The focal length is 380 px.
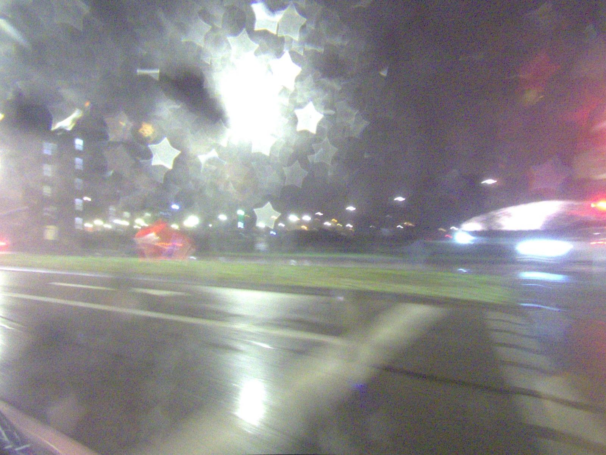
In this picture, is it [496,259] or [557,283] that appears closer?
[557,283]

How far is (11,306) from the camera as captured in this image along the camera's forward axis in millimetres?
7753

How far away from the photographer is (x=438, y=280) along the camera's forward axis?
10079mm

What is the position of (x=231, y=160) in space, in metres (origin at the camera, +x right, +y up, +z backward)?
(-5.90, 5.40, -31.04)

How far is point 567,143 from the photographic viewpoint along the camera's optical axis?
6279 cm

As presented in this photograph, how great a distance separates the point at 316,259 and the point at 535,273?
13.3 meters

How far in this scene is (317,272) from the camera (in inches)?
474

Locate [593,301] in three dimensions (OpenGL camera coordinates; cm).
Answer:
(540, -133, -721)

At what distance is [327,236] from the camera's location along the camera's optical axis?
232 feet

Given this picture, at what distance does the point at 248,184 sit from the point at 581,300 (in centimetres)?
2427

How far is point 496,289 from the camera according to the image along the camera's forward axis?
843 cm

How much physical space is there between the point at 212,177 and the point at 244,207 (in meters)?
3.63

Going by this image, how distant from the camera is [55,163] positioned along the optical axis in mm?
75078

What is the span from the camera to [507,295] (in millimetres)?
7644

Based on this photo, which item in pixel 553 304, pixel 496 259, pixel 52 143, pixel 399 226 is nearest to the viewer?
pixel 553 304

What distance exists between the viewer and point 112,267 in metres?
15.0

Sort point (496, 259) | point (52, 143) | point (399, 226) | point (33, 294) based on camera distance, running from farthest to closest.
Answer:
point (52, 143) → point (399, 226) → point (496, 259) → point (33, 294)

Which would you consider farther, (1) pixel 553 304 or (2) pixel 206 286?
(2) pixel 206 286

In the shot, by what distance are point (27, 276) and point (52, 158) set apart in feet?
245

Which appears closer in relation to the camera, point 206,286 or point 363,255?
point 206,286

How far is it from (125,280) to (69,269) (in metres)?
4.33

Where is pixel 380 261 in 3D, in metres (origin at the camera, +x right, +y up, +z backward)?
(4.54, -1.92, -22.40)

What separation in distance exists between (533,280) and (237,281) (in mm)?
7975
